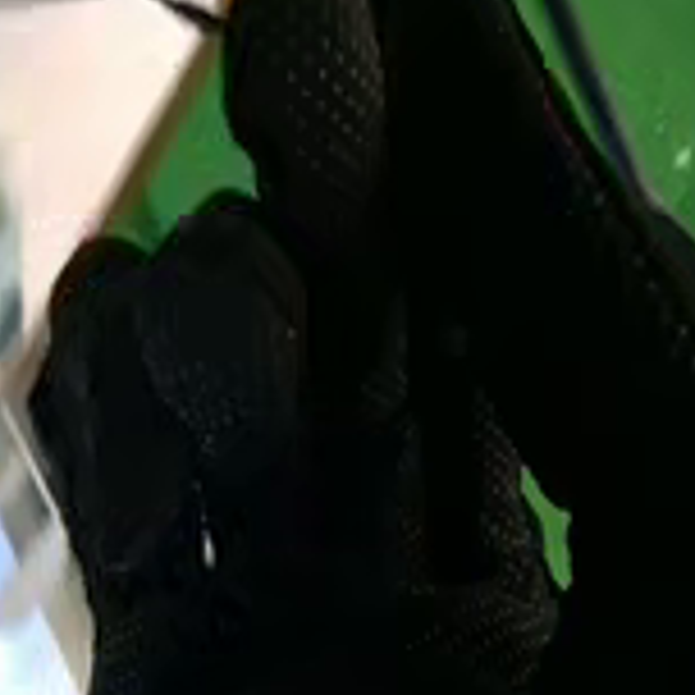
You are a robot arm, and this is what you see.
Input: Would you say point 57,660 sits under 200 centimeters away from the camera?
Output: no
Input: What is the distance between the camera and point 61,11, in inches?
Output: 9.3
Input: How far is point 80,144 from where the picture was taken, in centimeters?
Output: 32.2
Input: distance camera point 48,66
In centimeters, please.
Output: 25.1
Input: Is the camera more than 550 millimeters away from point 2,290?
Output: no
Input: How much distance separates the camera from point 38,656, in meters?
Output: 2.681
